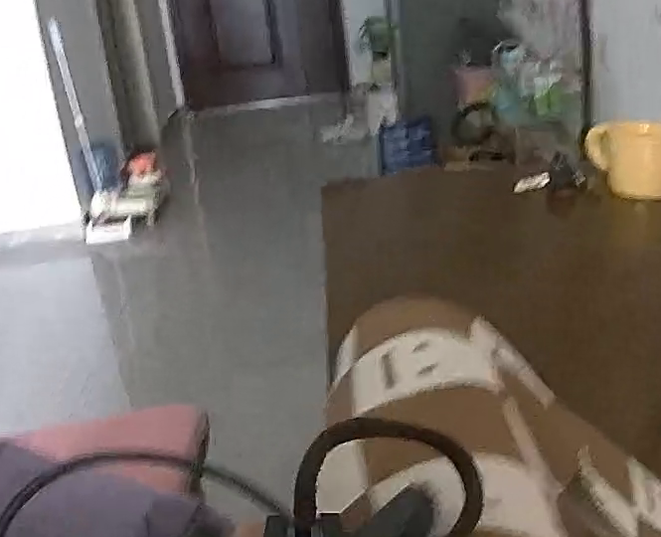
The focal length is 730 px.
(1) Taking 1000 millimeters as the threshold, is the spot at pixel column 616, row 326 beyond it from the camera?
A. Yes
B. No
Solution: B
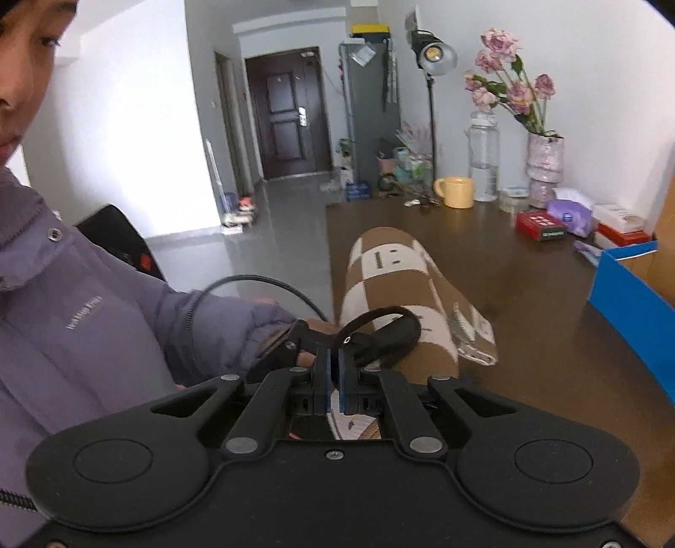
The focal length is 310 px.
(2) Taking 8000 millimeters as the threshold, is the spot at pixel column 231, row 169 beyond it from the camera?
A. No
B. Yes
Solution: A
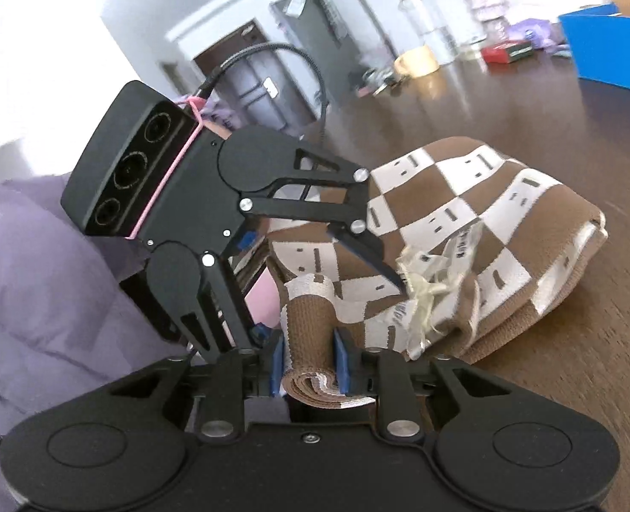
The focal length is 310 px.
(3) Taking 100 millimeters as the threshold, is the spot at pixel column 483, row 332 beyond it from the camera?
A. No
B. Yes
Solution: B
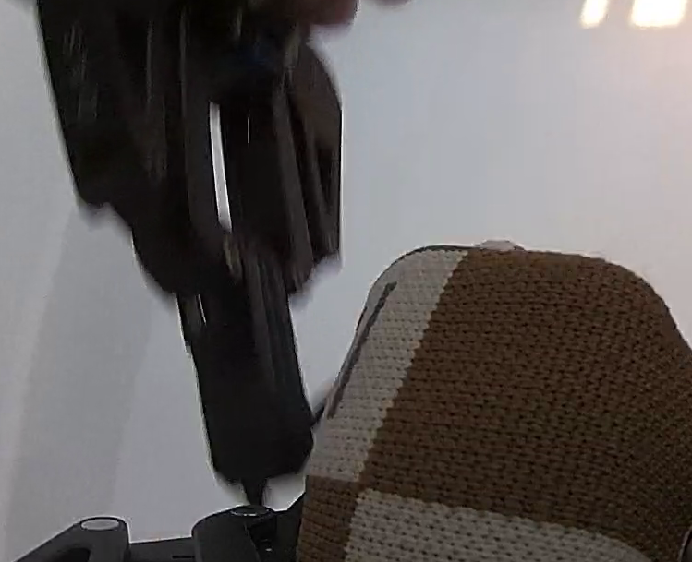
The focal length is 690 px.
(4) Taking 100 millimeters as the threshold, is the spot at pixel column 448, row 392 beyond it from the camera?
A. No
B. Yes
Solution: A
